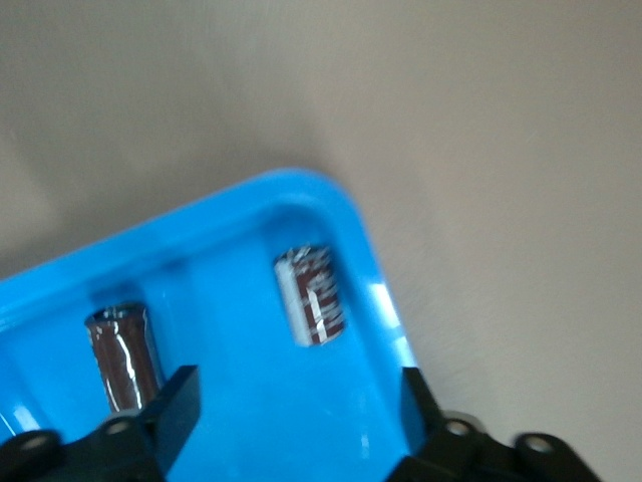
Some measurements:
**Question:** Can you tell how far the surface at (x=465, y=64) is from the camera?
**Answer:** That's 0.20 meters.

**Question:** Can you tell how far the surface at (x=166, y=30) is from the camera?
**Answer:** That's 0.19 meters.

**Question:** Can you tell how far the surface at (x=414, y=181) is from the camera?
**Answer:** That's 0.21 meters.

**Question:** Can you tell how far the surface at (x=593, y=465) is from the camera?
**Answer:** That's 0.26 meters.

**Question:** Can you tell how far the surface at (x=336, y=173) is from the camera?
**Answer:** That's 0.21 meters.

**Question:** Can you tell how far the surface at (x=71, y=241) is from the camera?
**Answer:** That's 0.21 meters.

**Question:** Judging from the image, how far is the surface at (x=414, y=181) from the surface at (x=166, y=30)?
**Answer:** ~0.15 meters

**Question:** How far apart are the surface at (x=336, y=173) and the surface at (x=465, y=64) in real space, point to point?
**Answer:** About 0.09 meters.

